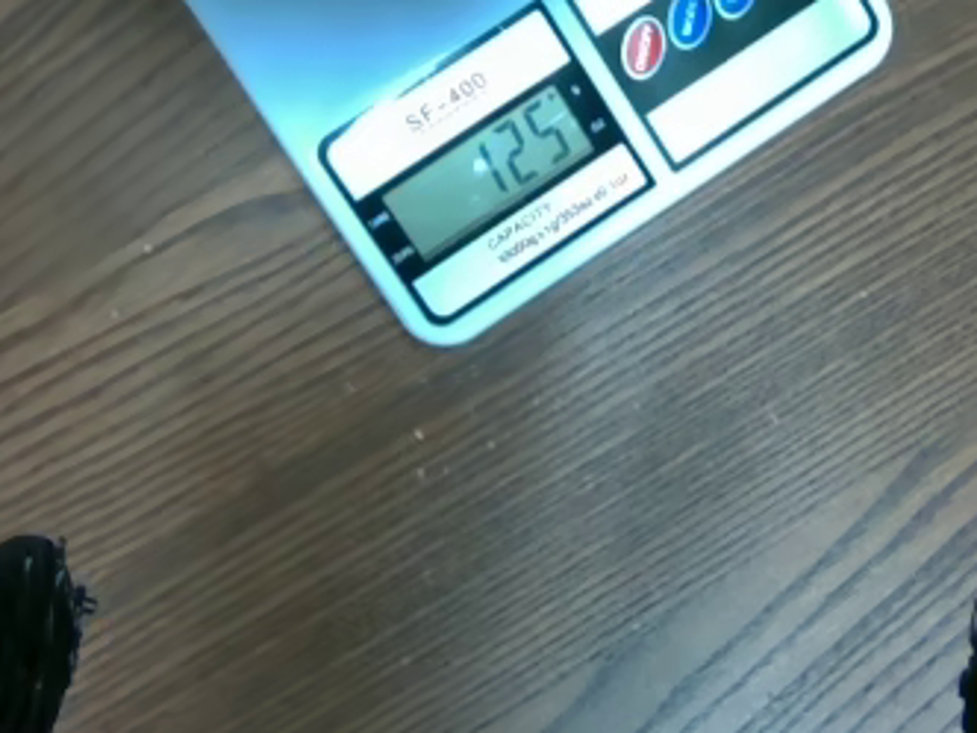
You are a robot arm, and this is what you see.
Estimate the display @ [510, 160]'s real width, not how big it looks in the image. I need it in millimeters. 20mm
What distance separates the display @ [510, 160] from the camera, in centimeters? 24.8cm
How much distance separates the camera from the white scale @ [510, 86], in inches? 9.6in
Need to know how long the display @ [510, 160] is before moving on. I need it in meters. 0.052m
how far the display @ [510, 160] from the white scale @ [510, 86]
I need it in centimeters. 1.9cm
